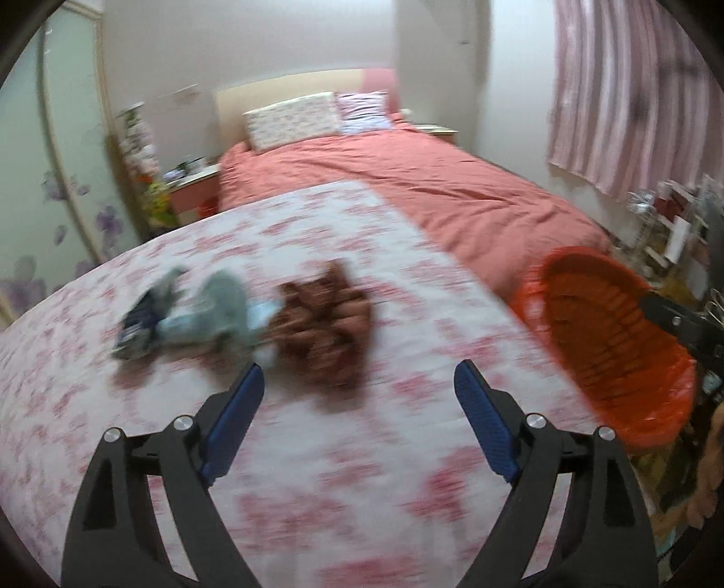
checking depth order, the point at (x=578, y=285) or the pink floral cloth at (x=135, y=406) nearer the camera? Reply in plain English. It's the pink floral cloth at (x=135, y=406).
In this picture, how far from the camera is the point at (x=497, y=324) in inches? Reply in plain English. 8.1 inches, roughly.
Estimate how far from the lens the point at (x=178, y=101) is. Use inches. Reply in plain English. That's 51.9 inches.
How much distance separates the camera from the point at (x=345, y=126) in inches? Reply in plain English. 70.2 inches.
